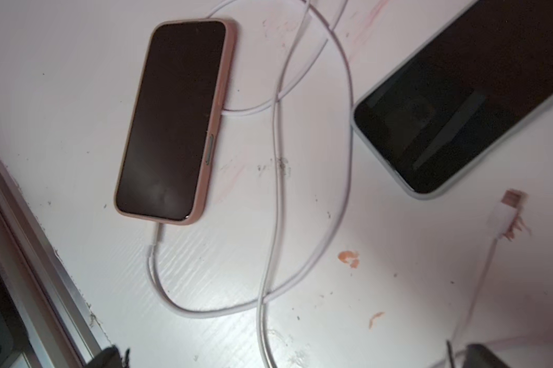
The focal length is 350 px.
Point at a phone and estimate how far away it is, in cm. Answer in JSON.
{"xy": [510, 53], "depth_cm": 20.6}
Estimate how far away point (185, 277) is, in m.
0.244
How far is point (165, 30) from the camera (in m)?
0.285
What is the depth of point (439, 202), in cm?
20.8
